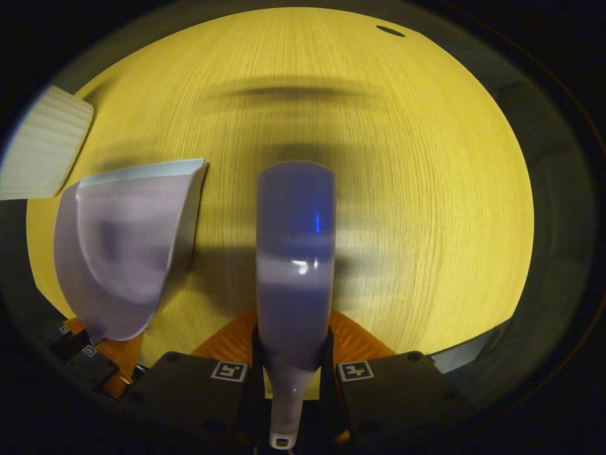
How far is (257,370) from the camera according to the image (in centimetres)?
6.6

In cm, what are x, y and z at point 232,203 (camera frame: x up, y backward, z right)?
(1.7, -12.3, -4.3)

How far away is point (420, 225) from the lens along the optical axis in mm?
122

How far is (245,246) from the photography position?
12.5 centimetres

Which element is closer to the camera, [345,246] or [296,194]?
[296,194]

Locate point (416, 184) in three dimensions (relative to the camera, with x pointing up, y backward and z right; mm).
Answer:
(33, -121, 75)

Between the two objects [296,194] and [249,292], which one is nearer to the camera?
[296,194]

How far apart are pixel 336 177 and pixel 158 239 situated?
0.127 metres

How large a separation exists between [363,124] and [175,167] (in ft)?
0.433

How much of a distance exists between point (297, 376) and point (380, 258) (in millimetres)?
94

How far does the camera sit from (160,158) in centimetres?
12.0

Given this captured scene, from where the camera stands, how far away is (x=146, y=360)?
0.436 feet

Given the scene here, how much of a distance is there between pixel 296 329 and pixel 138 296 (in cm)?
13.3

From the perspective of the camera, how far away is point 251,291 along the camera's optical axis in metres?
0.127

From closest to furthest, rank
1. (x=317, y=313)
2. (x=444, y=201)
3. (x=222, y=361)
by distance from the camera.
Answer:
1. (x=222, y=361)
2. (x=317, y=313)
3. (x=444, y=201)

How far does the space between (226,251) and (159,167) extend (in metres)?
0.089

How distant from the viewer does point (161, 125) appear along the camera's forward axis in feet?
0.389

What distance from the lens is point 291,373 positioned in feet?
0.281

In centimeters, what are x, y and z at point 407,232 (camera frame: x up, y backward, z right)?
(-0.2, -12.2, 6.7)

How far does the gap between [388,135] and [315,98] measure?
0.186 ft

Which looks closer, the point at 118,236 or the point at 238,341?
the point at 238,341

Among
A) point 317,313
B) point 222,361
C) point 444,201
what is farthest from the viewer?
point 444,201

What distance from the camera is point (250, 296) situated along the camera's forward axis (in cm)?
12.7
